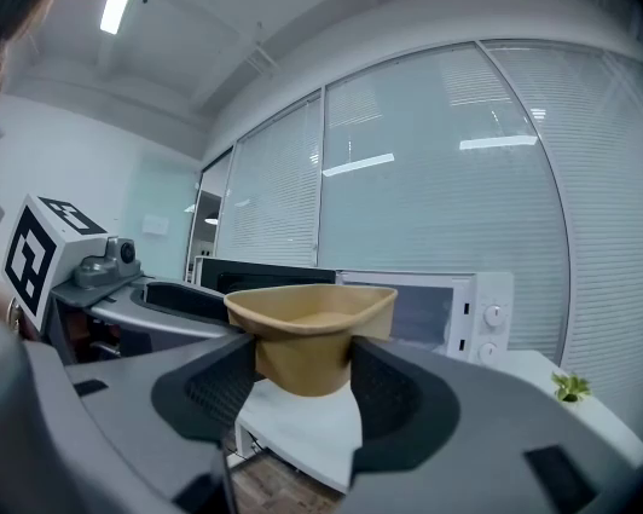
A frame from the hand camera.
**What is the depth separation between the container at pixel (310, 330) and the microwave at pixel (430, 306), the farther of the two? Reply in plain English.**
I'd say 0.46 meters.

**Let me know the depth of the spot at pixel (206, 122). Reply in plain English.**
1.98 meters.

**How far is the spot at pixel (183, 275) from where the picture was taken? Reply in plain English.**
1.88 meters.

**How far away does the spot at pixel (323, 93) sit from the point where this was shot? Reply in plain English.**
It's 1.01 meters away.

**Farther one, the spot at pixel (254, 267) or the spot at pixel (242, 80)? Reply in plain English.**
The spot at pixel (242, 80), it's more distant.

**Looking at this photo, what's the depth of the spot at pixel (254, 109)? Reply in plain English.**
I'd estimate 1.45 meters.

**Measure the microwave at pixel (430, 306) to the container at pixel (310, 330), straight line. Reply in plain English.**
Estimated: 0.60 meters.

